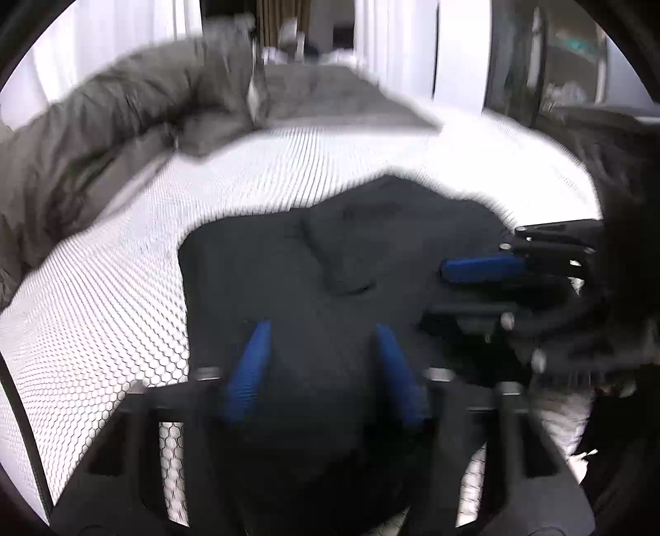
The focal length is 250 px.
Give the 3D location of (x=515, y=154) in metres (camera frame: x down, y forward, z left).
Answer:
(-0.271, 0.425, -0.444)

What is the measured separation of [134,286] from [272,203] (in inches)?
8.41

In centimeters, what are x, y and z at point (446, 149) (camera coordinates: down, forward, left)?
(-26.1, 46.0, -26.1)

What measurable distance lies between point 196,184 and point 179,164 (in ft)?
0.584

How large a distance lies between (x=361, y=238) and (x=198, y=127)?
2.115ft

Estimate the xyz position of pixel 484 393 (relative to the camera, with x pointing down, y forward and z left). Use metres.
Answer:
(0.045, 0.071, -0.058)

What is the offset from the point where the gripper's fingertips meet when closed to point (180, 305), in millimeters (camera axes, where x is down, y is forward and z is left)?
(-2, 76, 134)

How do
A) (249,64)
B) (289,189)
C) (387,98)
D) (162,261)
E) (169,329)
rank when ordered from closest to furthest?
(169,329)
(162,261)
(289,189)
(249,64)
(387,98)

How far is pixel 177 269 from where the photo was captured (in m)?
0.248

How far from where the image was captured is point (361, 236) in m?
0.222

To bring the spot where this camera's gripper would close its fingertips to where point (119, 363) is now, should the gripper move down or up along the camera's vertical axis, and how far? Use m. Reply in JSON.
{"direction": "down", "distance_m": 0.049}

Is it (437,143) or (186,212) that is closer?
(186,212)

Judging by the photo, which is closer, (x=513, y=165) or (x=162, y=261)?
(x=162, y=261)

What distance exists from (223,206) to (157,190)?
0.734 ft

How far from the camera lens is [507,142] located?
0.483 metres

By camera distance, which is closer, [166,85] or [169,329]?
[169,329]

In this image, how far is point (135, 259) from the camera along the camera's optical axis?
10.61 inches

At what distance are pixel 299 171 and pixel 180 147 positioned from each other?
423mm

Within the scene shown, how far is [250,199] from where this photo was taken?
35.4cm

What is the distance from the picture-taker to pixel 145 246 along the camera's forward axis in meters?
0.289

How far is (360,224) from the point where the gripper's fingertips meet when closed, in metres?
0.134

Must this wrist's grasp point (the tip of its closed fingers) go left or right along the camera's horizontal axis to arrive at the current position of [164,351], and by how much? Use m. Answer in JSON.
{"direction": "left", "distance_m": 0.132}

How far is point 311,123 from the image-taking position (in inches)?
24.85

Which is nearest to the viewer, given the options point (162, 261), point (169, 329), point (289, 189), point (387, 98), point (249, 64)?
point (169, 329)

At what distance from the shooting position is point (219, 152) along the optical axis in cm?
51.7

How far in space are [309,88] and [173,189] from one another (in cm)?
68.9

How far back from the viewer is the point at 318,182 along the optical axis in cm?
37.8
